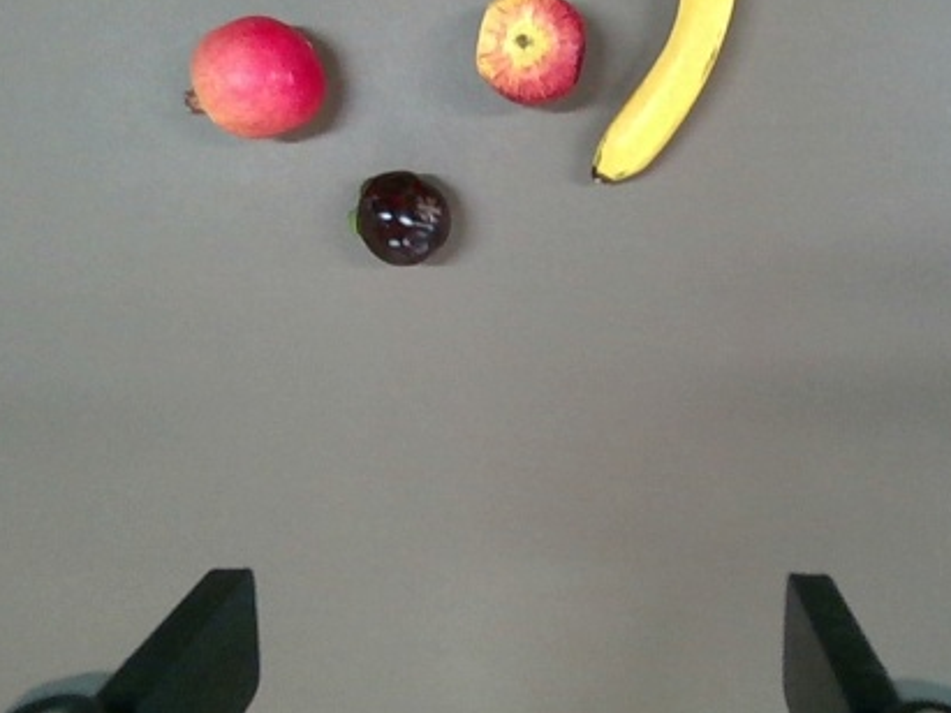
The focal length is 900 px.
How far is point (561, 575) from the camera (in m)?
0.637
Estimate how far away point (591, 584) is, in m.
0.637
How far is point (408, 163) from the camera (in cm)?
60.6
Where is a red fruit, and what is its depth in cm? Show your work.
Location: (257, 75)
Edge pixels: (196, 47), (318, 108)
Span in the image = √((318 − 196)² + (108 − 47)²) = 136 px
Real span ≈ 7.9 cm
Depth = focal length × real span ÷ span in the image = 900 × 7.9 ÷ 136 = 52.3 cm
